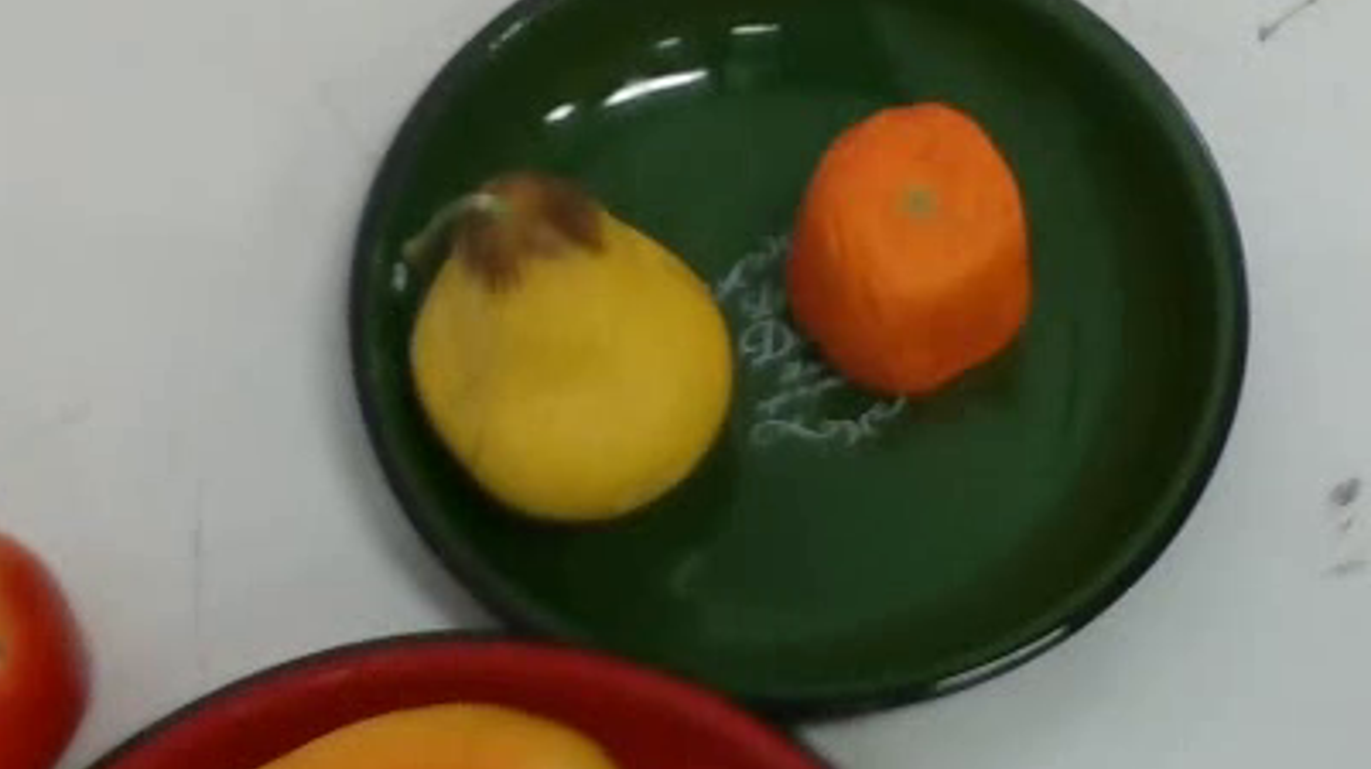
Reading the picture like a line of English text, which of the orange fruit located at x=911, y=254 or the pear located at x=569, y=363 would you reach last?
The orange fruit

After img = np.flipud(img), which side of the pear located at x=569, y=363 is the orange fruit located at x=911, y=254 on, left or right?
Right

